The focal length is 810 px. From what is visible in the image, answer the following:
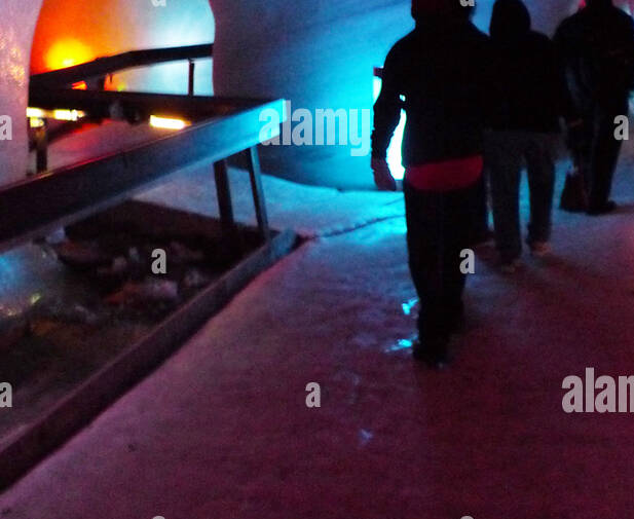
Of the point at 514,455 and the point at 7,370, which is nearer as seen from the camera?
the point at 514,455

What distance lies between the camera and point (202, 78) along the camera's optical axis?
17056mm

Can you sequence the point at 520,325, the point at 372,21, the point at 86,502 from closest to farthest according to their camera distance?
the point at 86,502 → the point at 520,325 → the point at 372,21

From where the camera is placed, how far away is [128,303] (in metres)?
5.33

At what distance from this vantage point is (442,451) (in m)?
2.90

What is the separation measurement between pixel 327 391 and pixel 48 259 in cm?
305

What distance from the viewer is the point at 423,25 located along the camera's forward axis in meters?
3.35

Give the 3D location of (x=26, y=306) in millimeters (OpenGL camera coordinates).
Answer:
(-1880, -295, -5271)

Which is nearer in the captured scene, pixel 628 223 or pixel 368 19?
pixel 628 223

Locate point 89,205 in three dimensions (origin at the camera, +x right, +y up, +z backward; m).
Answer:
(-0.96, 0.23, -3.40)

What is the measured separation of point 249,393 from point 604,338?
1652 mm

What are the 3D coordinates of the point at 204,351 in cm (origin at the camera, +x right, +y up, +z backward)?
(-52, -42, -379)

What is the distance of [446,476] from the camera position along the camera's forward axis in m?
2.74

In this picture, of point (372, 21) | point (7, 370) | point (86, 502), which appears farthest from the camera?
point (372, 21)

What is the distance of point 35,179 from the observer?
9.86 ft

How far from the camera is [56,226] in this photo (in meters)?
3.12

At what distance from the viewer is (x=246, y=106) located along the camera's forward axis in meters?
5.22

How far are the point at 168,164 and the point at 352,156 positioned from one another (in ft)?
14.3

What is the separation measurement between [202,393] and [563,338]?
1666mm

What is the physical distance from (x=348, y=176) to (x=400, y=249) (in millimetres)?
3206

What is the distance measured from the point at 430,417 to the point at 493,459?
0.36 metres

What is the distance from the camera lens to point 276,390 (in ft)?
11.1

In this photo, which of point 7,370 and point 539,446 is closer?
point 539,446
